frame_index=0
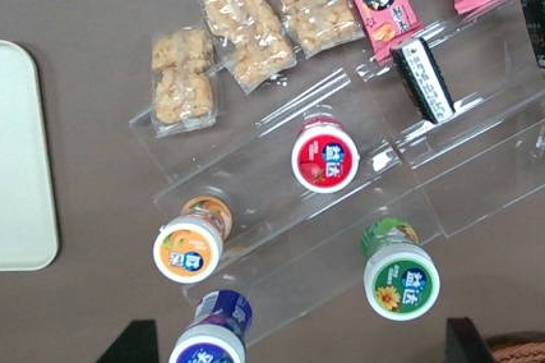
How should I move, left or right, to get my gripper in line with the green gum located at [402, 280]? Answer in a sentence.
The answer is right.
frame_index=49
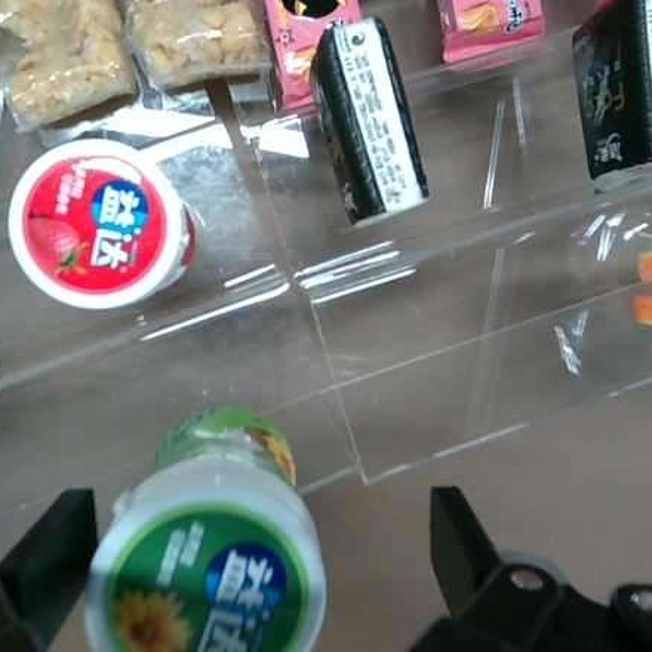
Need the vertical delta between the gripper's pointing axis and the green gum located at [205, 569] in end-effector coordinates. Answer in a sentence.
You need 0.3 cm down.
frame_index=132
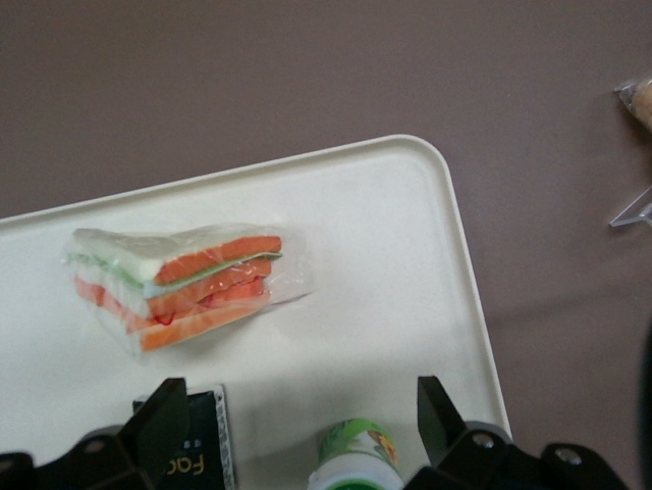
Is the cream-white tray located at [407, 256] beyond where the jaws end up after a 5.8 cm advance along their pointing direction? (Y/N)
Y
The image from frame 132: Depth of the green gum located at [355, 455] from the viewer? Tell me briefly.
About 19.6 cm from the camera.
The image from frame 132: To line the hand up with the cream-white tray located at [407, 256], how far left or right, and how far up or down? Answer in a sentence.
Shift it 6.3 cm to the right and 3.0 cm up.
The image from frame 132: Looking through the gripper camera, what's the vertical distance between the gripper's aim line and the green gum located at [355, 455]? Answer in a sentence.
The green gum located at [355, 455] is 5.7 cm down.
